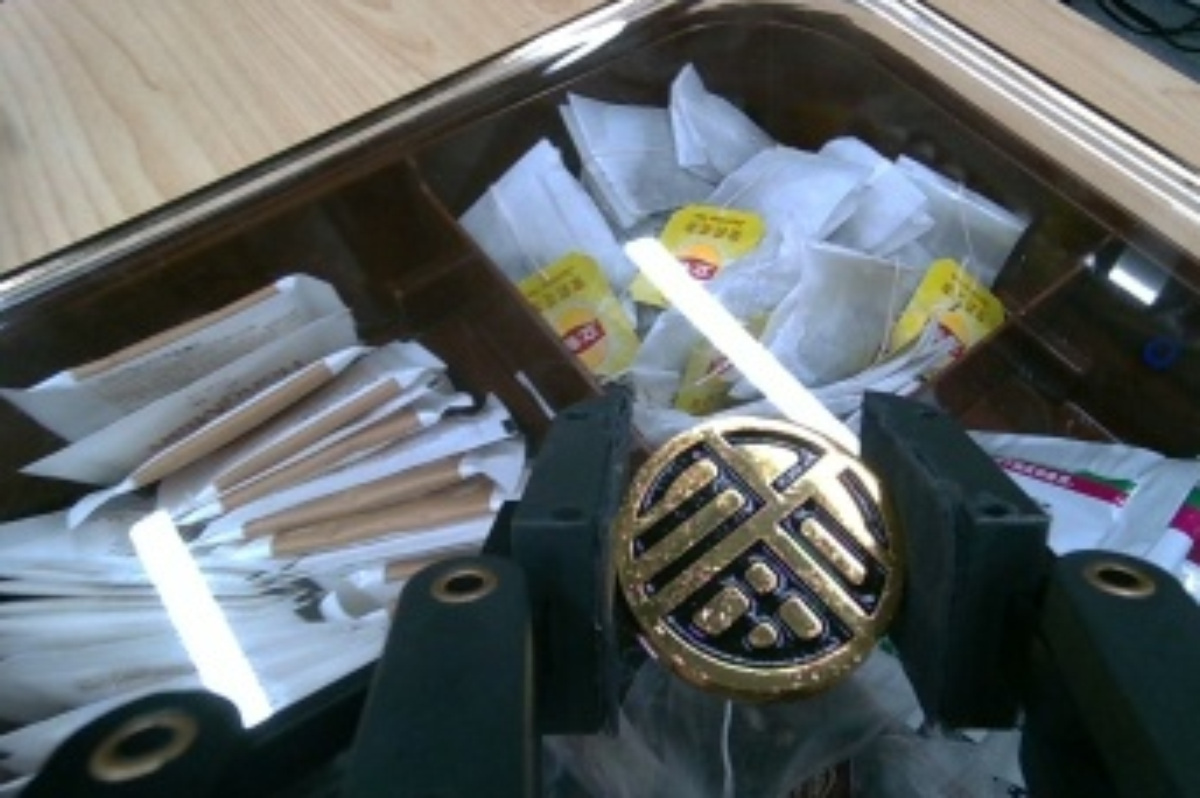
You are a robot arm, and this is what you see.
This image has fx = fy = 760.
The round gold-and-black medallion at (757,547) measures 2.9 cm across.
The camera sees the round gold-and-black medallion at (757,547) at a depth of 8.1 cm.
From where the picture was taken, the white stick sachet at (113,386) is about 16.0 cm away.
